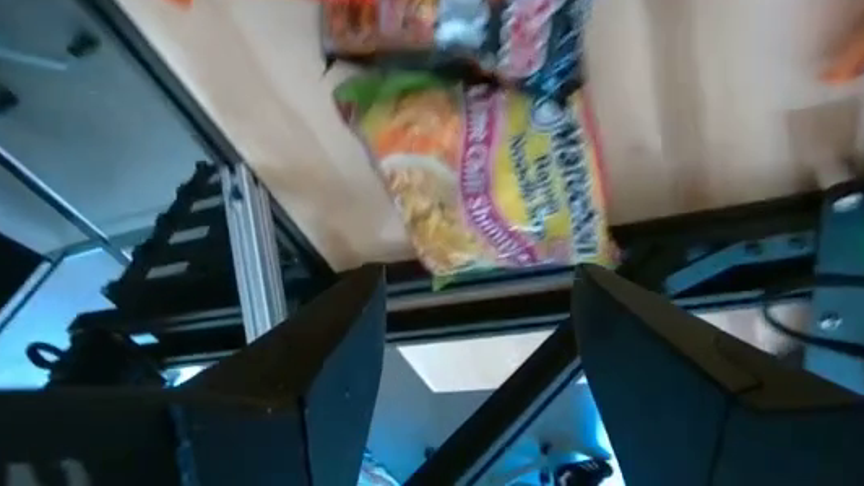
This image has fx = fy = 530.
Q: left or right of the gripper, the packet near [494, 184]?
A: Should be right.
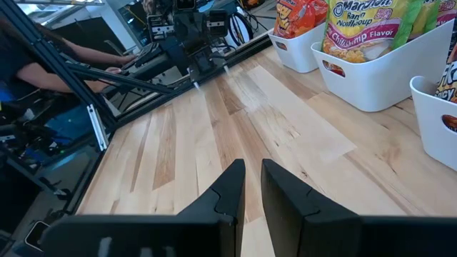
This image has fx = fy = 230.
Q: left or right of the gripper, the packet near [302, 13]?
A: Should be right.
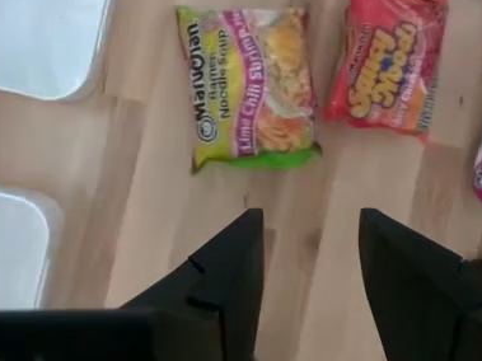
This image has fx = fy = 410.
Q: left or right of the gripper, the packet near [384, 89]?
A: Should be right.
